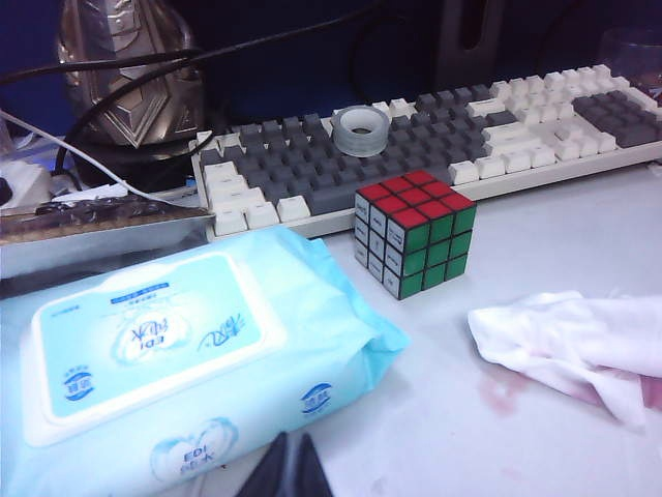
> If the rule is 'grab the tape roll unless it is closer to the camera than the light-blue plastic wipes packet at 157,370', should the tape roll be grabbed?
Yes.
> Seen from the camera, does reaching the tape roll from its right put the hand between the light-blue plastic wipes packet at 157,370 and the tape roll?
No.
> A laser rangefinder at the camera fires one pulse that strikes both the light-blue plastic wipes packet at 157,370 and the tape roll. Does the reflection off the light-blue plastic wipes packet at 157,370 come back earlier?
Yes.
> If the camera rolled a full turn around its lens axis, which side of the image would the light-blue plastic wipes packet at 157,370 be on, right or left?
Left.
> The keyboard at 520,134 gets reached by a sideways scan starting at the image centre if the scan goes which way, right or left?
Right.
